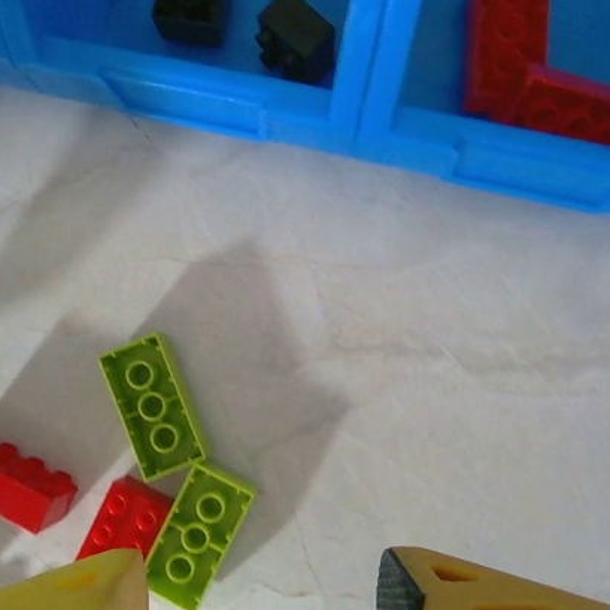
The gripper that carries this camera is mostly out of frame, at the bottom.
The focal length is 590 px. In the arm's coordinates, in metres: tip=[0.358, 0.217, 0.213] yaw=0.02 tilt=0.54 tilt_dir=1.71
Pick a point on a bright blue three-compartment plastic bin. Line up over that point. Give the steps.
Bright blue three-compartment plastic bin: pixel (231, 97)
Going straight down, the gripper lands at: (290, 462)
Gap right in the image ≈ -0.021 m
Gap up in the image ≈ 0.156 m
Image right, in the arm's axes = (cos(yaw), sin(yaw)) = (cos(0.02), sin(0.02)) = (1.000, 0.020)
Image up, in the arm's axes = (-sin(yaw), cos(yaw)) = (-0.020, 1.000)
Move = gap right · image right + gap up · image up = -0.021 · (1.000, 0.020) + 0.156 · (-0.020, 1.000) = (-0.024, 0.156) m
Target = tip + move = (0.358, 0.217) + (-0.024, 0.156) = (0.334, 0.373) m
Length of the move = √((-0.024)² + 0.156²) = 0.158 m
Lined up already (within 0.02 m)? 0.158 ≥ 0.02, so no
